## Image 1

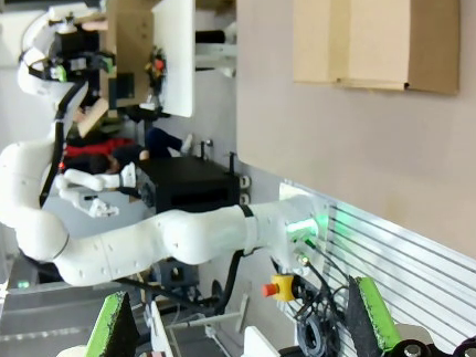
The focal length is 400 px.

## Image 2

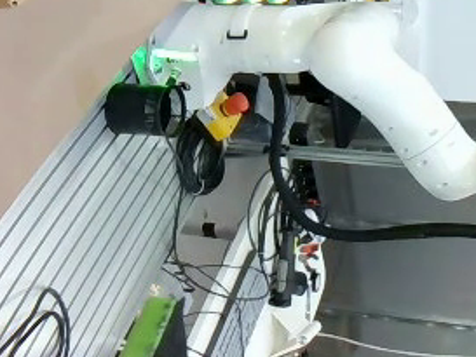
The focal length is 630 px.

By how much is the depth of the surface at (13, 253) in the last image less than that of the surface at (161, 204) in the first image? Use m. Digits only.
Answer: 1.91
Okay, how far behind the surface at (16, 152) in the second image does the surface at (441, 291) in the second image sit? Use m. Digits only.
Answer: 2.60
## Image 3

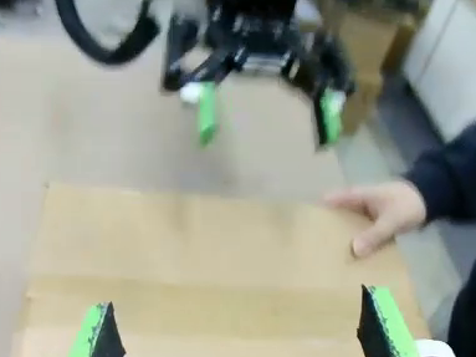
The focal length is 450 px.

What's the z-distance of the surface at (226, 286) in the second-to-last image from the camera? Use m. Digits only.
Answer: 1.19
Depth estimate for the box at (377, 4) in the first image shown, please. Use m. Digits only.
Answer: 0.44
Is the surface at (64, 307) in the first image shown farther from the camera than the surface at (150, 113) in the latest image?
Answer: yes
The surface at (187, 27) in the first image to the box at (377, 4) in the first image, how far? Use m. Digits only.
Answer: 1.33
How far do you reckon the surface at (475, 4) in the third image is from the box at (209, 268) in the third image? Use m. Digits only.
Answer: 2.43
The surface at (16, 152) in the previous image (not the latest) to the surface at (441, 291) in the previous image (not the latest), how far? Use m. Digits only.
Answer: 2.97
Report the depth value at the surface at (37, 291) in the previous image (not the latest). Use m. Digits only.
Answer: 0.83
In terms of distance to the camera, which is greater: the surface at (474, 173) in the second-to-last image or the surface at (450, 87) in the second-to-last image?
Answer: surface at (450, 87) in the second-to-last image
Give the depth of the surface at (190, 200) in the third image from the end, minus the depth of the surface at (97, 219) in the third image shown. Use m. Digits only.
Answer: 2.51
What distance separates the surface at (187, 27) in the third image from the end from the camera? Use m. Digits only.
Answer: 1.63
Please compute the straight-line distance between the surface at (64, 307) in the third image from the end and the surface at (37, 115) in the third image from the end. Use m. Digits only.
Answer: 2.80
